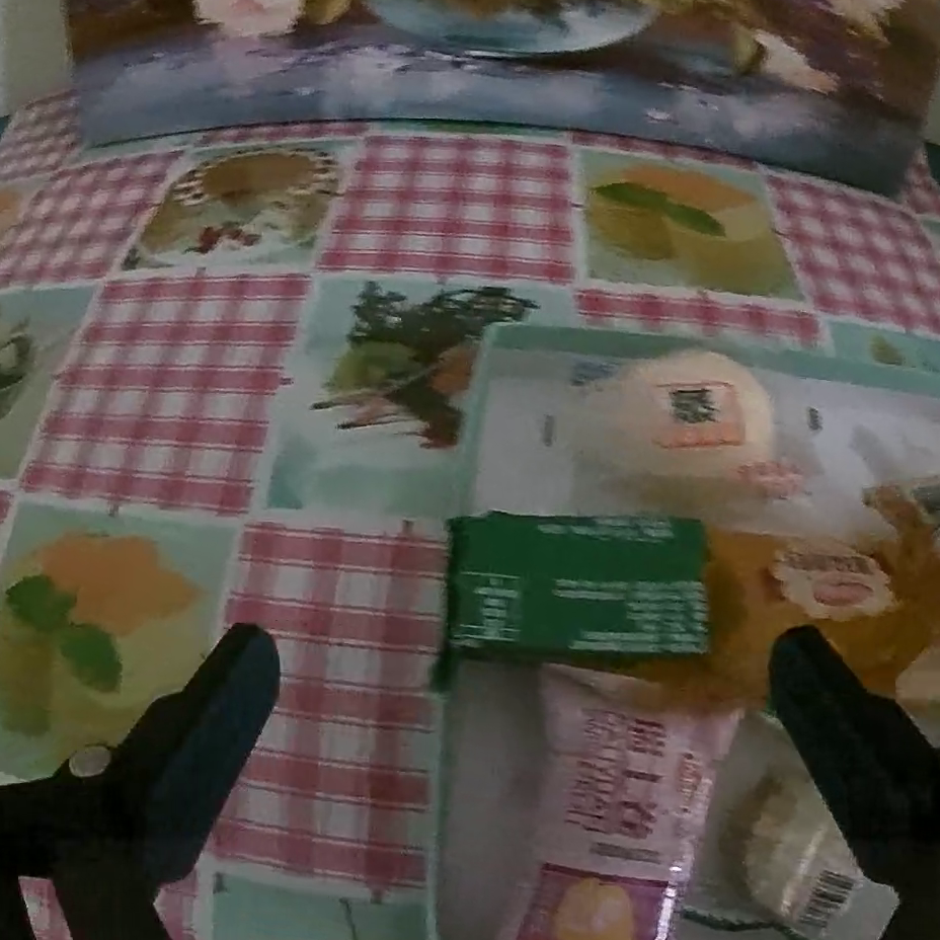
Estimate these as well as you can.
Would moving the gripper leftward in the image take it from the green packet seen at 542,586 toward the barcode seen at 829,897?
a. no b. yes
a. no
From the camera's view, does putting your hand on the right side of the green packet seen at 542,586 and pushing move the green packet seen at 542,586 toward the barcode?
a. yes b. no
b. no
